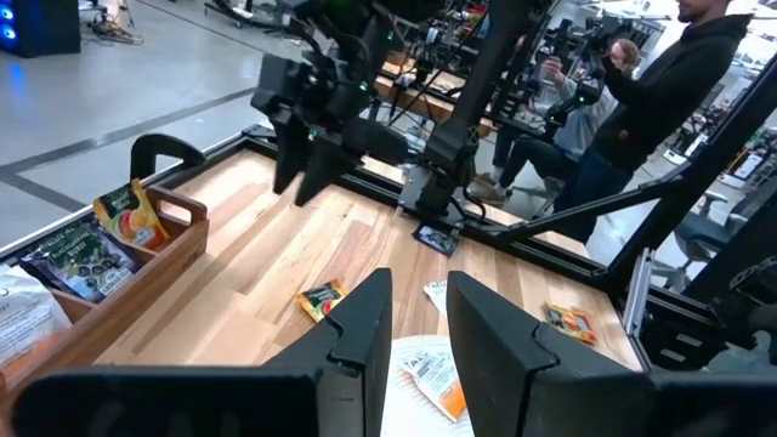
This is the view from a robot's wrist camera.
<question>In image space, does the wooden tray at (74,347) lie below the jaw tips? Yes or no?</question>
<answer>Yes</answer>
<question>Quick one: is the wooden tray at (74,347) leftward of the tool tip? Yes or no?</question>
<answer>Yes</answer>
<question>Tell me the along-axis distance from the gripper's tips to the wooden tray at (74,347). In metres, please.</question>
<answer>0.144 metres</answer>
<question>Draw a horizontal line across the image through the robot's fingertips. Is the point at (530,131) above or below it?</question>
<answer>Above</answer>
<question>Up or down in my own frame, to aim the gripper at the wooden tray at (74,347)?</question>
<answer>Down</answer>
